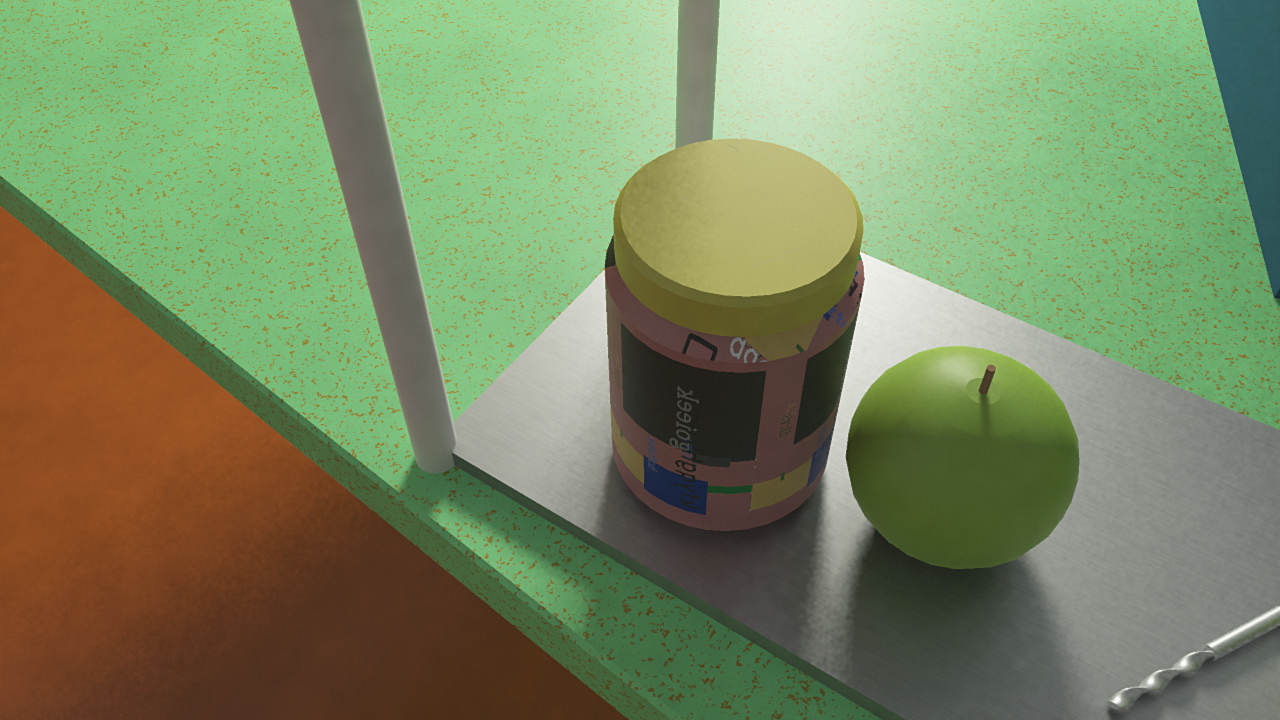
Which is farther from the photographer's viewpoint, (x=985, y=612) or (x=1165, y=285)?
(x=1165, y=285)

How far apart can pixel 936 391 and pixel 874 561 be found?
6.6cm

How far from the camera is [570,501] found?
1.196 ft

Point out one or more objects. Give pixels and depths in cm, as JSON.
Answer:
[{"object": "jar", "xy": [730, 329], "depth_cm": 28.2}]

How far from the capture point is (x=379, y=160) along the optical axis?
281mm

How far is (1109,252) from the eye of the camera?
17.82 inches

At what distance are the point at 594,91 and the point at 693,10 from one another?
133mm

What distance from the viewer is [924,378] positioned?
0.320 metres

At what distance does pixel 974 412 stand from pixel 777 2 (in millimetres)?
339

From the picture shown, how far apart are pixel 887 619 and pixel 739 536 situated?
0.053 m

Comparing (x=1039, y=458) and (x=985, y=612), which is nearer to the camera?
(x=1039, y=458)

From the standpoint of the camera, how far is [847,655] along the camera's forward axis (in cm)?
32.8

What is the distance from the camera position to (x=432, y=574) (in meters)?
1.043

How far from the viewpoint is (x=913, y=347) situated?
40.8 centimetres

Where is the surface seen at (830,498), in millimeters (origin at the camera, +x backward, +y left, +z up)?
(-365, -63, -46)

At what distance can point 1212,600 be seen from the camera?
0.339 meters

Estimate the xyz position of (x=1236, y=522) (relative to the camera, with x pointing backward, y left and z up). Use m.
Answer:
(-0.357, -0.195, -0.053)

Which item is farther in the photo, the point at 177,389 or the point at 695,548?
the point at 177,389
